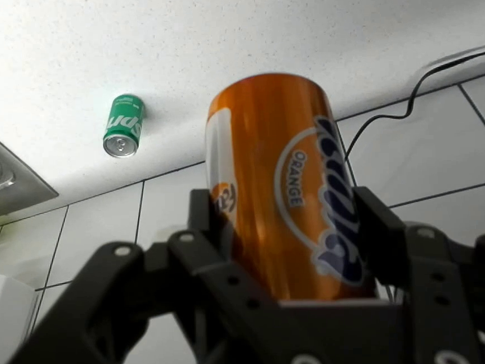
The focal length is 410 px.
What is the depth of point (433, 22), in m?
0.586
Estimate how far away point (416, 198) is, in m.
0.569
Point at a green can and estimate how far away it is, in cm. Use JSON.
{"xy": [122, 135], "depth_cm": 62.5}
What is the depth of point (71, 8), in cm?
58.1
